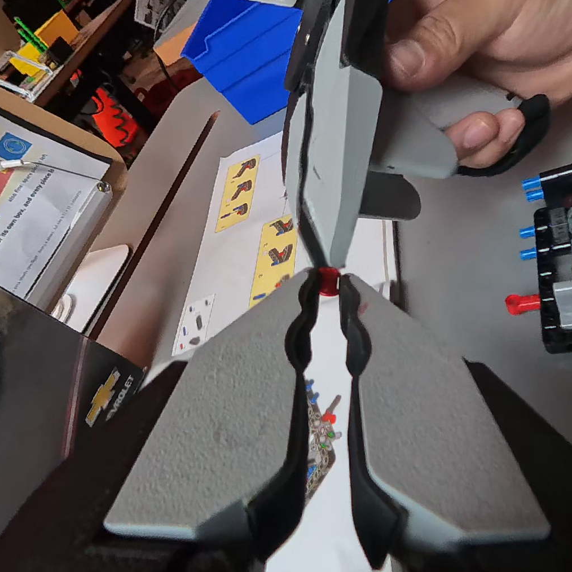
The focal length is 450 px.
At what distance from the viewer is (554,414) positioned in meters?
0.178

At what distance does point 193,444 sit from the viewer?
77mm

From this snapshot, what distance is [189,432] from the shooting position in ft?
0.261

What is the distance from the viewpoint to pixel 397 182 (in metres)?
0.205

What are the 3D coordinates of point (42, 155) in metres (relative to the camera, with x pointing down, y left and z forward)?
(-0.123, 0.235, 0.491)

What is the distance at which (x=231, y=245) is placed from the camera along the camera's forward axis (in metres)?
0.414

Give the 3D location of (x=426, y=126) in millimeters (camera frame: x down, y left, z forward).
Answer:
(-60, -55, 174)

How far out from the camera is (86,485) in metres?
0.071

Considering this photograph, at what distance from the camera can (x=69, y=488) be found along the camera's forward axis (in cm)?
7.1

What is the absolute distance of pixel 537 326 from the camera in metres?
0.206

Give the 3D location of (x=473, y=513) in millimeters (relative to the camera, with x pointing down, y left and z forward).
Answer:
(34, -28, 61)

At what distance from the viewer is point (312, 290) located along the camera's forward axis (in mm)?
126
